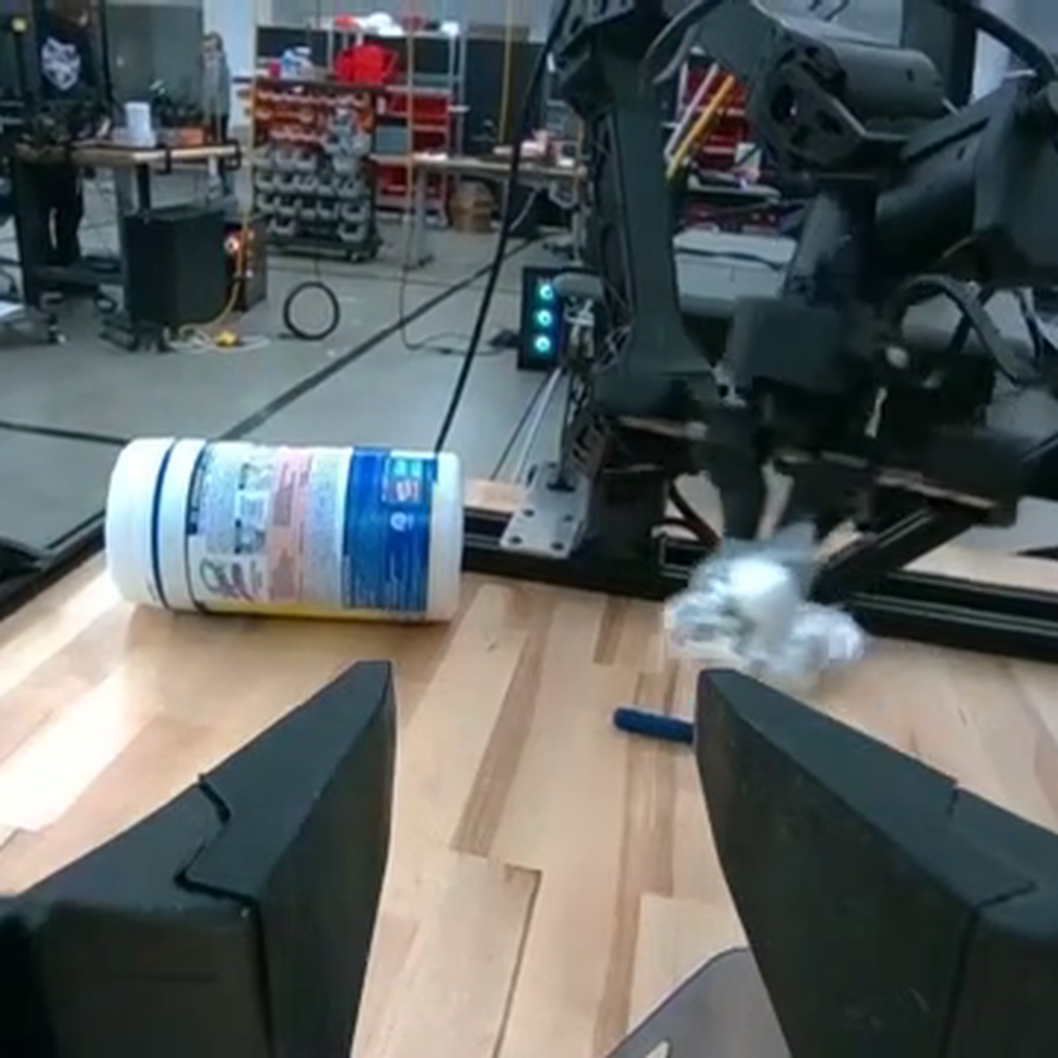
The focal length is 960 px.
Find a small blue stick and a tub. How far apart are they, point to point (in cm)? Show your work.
Small blue stick: at (653, 721), depth ~ 51.9 cm
Tub: at (283, 530), depth ~ 55.7 cm
Gap across the image ~ 23.3 cm
Depth gap = 55.7 - 51.9 = 3.8 cm
Distance = sqrt(gap across the image**2 + depth gap**2) = sqrt(23.3**2 + 3.8**2) = 23.6 cm
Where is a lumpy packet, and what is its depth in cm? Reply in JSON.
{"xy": [765, 606], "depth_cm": 40.3}
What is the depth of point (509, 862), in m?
0.425
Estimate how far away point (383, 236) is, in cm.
592.6
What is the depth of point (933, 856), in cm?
6.3
